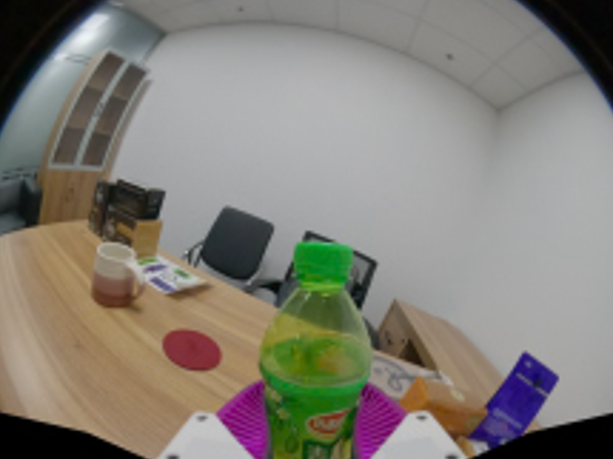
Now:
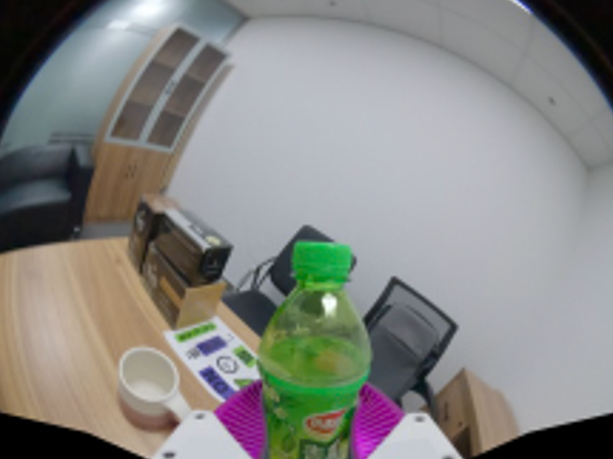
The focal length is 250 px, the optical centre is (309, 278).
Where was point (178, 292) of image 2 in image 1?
[131, 227]
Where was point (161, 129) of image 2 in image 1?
[92, 150]
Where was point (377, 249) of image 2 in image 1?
[293, 216]
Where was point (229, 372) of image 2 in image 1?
[170, 280]
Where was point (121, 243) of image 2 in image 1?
[82, 222]
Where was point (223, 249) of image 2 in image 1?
[159, 192]
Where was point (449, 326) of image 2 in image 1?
[368, 264]
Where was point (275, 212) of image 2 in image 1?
[198, 203]
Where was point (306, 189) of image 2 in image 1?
[223, 177]
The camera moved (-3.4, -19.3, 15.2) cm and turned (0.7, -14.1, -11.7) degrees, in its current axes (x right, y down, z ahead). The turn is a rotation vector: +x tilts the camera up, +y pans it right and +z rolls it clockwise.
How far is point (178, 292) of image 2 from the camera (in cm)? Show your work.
In image 1: (131, 227)
Lens distortion: too large to triangulate
Depth ~ 35.8 cm
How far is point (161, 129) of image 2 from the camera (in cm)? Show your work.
In image 1: (92, 150)
Lens distortion: too large to triangulate
Depth ~ 157.0 cm
